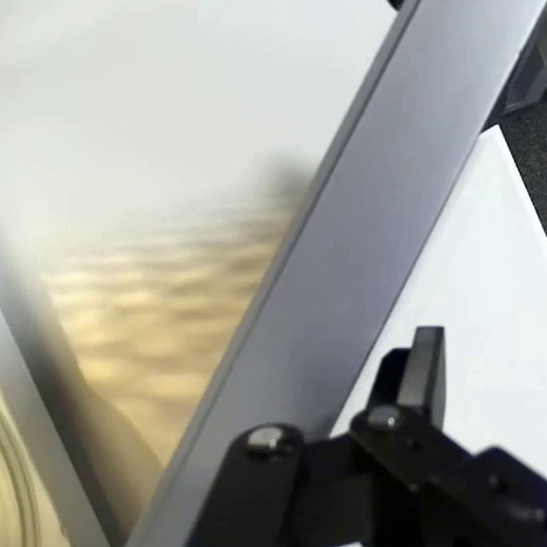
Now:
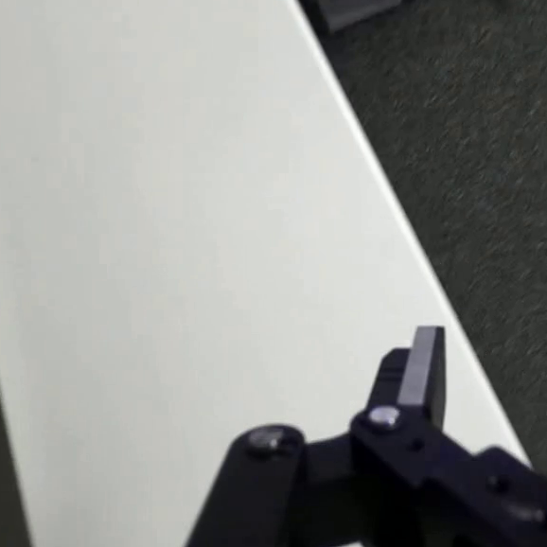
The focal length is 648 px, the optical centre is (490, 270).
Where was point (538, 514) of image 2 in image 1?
on the gripper
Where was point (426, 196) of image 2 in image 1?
out of view
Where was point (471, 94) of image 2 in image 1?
out of view
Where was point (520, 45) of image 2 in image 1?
out of view
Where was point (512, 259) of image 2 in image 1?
out of view
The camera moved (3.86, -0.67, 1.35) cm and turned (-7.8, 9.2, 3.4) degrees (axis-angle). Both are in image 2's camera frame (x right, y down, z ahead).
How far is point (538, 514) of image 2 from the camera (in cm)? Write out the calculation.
In image 1: it moves with the camera, so can't triangulate
Estimated depth ≈ 8.5 cm
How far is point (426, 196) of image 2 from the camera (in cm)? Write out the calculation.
In image 1: out of view, so can't triangulate
Estimated depth ≈ 135.9 cm
